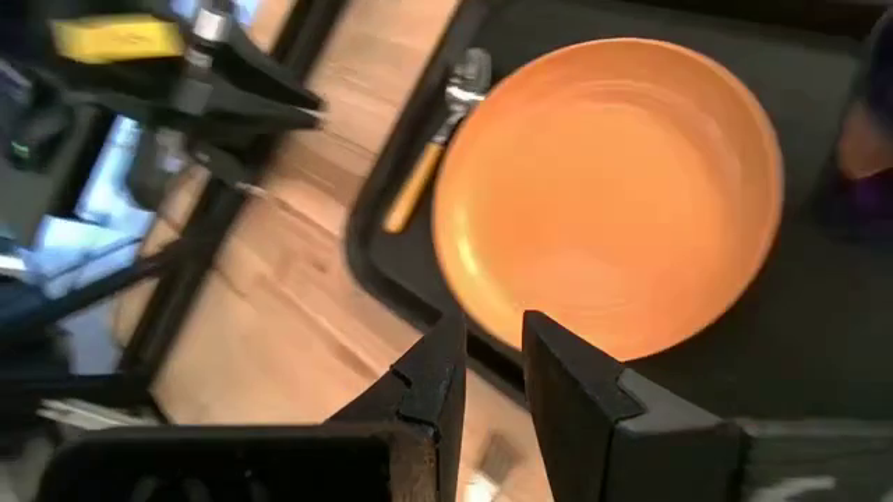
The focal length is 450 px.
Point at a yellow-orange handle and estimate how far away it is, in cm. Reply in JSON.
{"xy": [405, 204], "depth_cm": 44.9}
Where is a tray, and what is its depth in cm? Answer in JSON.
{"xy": [786, 361], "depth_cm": 28.6}
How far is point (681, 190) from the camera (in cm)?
33.3
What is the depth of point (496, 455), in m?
0.366
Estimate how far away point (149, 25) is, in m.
0.230
